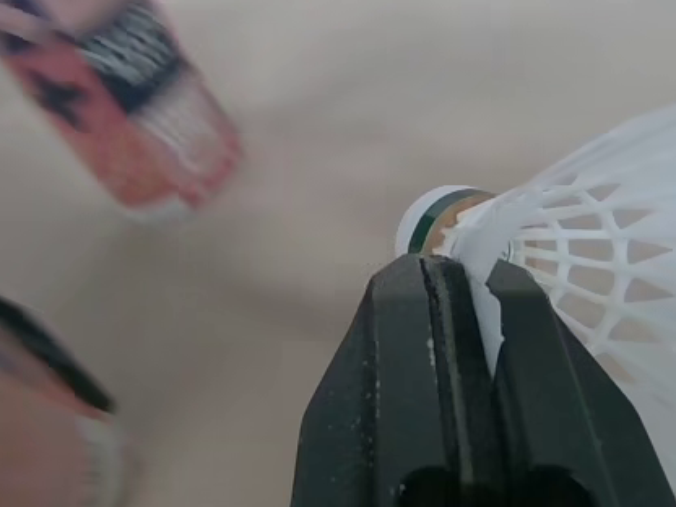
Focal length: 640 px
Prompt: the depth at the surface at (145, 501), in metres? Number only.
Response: 0.205

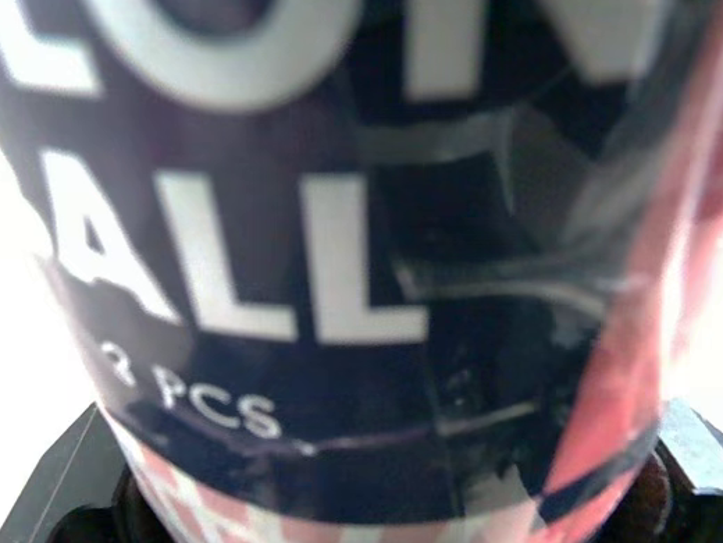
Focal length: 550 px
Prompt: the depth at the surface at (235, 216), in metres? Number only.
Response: 0.040

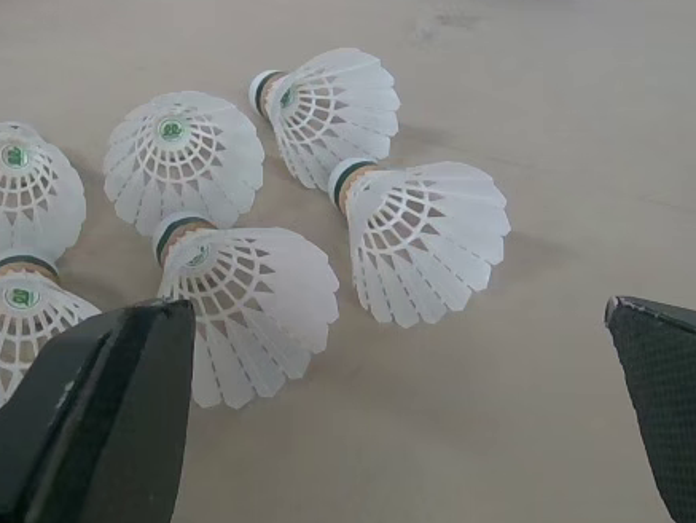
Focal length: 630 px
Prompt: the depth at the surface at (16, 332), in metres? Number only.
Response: 0.196

